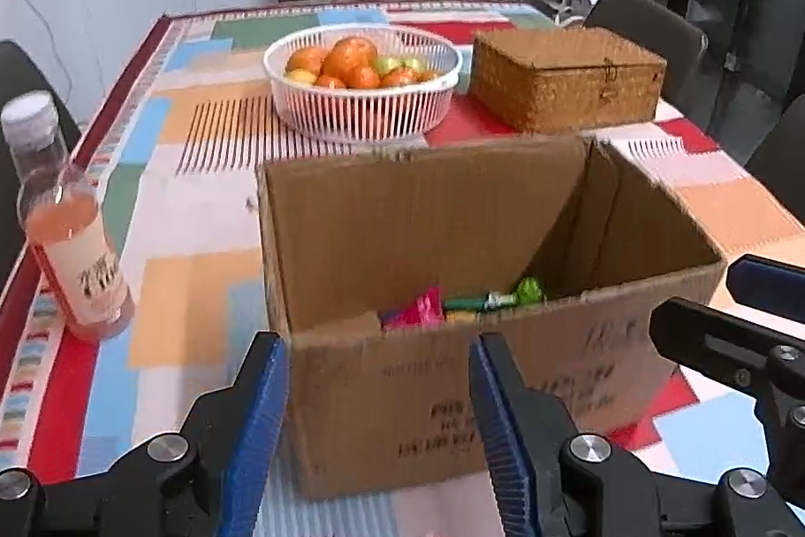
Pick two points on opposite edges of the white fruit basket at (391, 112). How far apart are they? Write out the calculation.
Actual size ≈ 22.0 cm
Opposite edges: (270, 84), (456, 84)
Size in the image = 456 - 270 = 186 px
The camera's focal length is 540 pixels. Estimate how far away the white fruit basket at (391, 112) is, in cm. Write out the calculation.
Distance = focal length × actual size / size in the image = 540 × 22.0 / 186 = 63.9 cm
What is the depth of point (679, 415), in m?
0.335
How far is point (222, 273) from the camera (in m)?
0.460
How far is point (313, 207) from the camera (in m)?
0.341
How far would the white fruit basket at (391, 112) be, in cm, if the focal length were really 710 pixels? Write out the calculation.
Distance = focal length × actual size / size in the image = 710 × 22.0 / 186 = 84.0 cm
